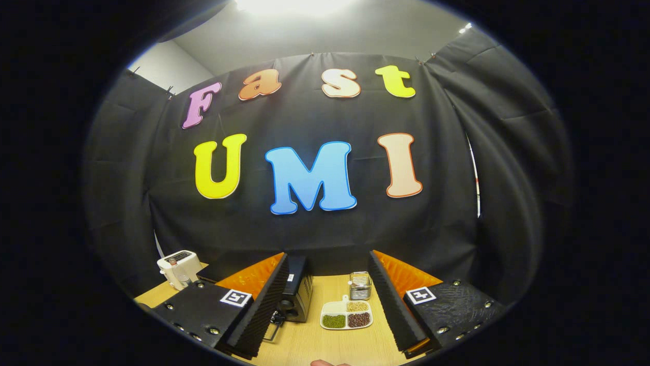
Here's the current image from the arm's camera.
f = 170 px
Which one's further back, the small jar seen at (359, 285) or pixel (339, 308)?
the small jar seen at (359, 285)
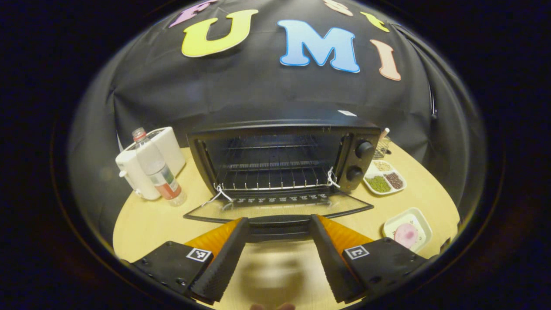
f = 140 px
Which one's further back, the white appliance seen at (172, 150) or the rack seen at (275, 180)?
the white appliance
